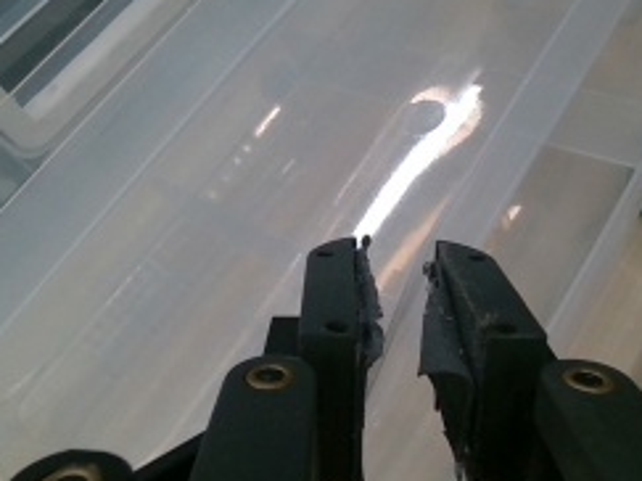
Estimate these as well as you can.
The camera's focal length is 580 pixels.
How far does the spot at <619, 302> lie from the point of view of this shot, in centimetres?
It's roughly 26.9 centimeters from the lens.
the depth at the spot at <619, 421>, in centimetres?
The depth is 6.3 centimeters.
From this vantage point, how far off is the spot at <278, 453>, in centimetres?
The spot at <278, 453> sits about 6.0 centimeters away.
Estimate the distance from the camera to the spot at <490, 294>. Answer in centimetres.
Roughly 8.7 centimeters from the viewpoint.
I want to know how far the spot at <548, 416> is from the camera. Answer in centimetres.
Roughly 6.7 centimeters.
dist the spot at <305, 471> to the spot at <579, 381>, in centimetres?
Best guess: 3.8 centimeters.
